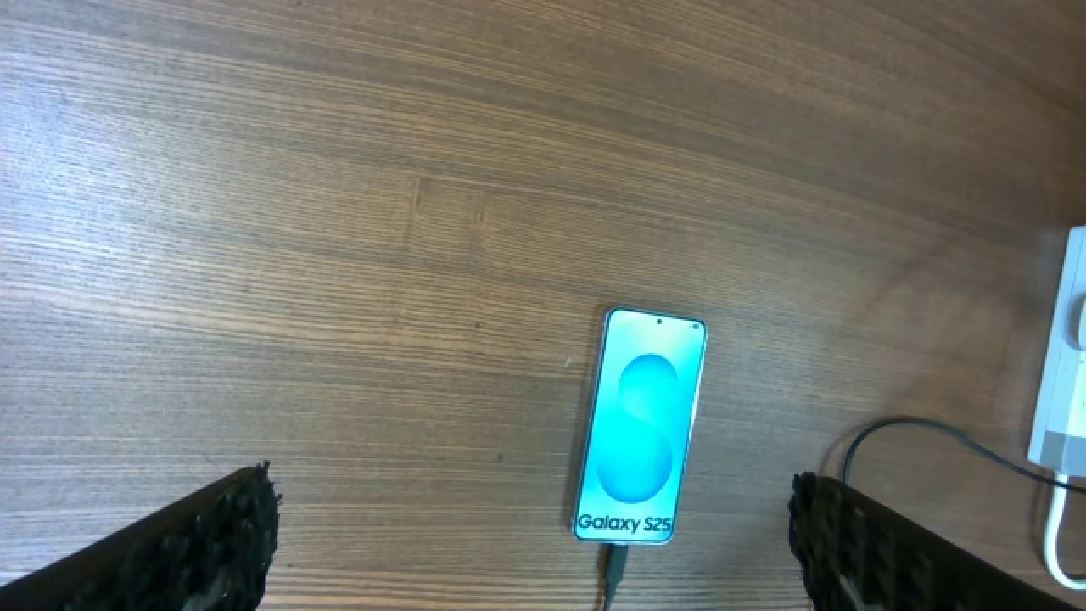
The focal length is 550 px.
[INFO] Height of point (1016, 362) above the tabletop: 0.00 m
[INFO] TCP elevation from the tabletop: 0.23 m
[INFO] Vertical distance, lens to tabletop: 0.32 m
